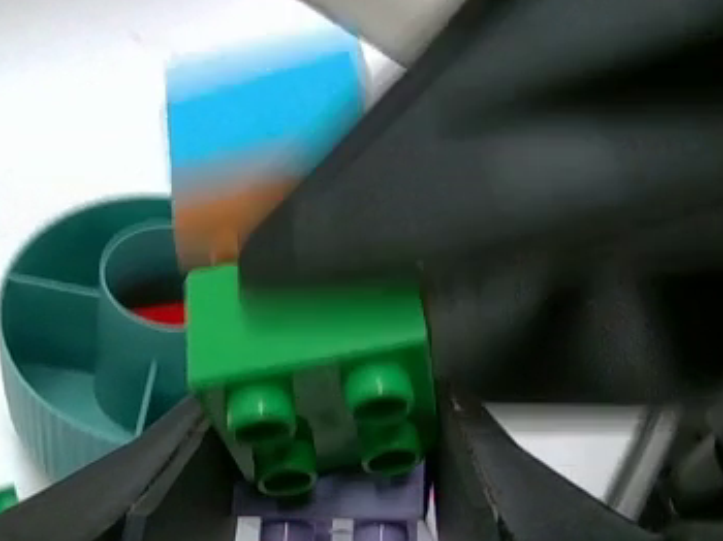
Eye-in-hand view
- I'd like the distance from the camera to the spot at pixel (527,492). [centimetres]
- about 9.0 cm
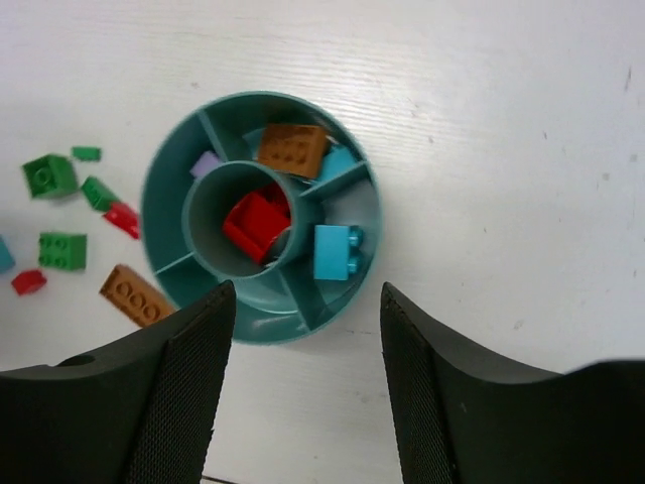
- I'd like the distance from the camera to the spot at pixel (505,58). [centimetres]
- about 29.0 cm
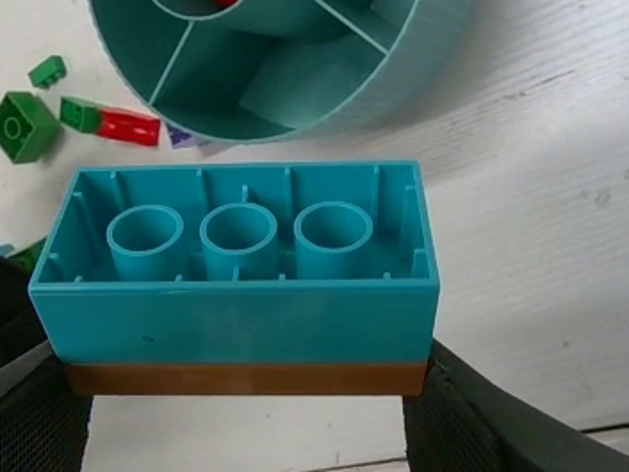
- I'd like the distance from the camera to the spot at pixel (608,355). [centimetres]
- about 31.6 cm
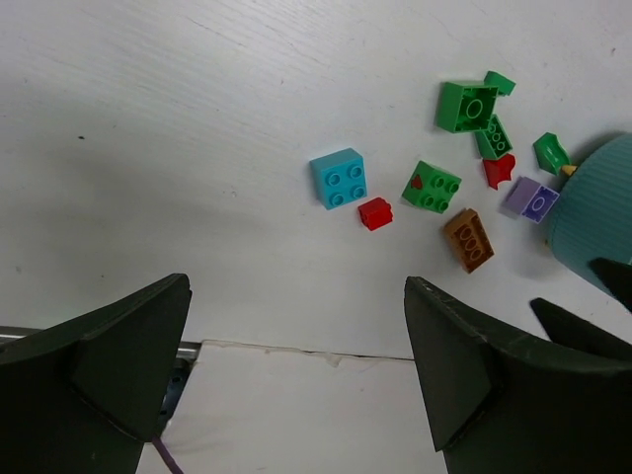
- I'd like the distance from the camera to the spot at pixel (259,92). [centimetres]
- about 23.5 cm
